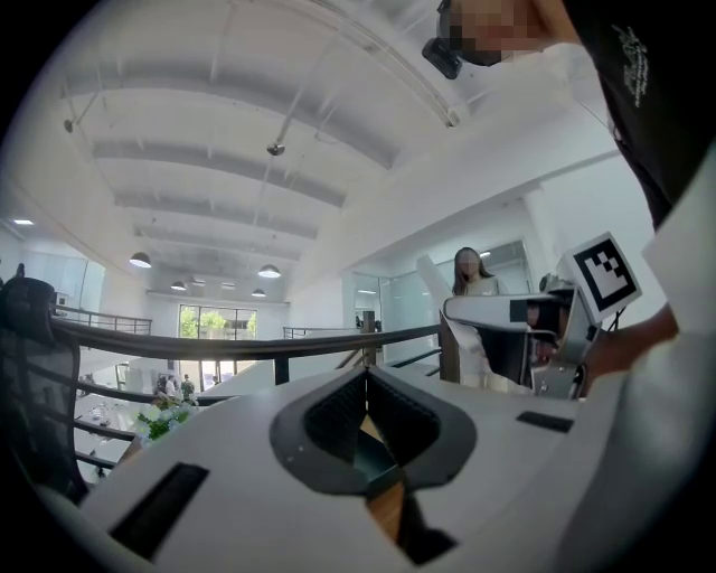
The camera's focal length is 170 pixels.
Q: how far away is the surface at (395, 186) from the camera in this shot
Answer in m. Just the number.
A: 2.423
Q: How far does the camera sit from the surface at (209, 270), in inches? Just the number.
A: 193.5
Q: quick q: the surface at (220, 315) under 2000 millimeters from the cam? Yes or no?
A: No
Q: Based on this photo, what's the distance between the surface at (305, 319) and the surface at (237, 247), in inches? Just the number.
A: 124.1
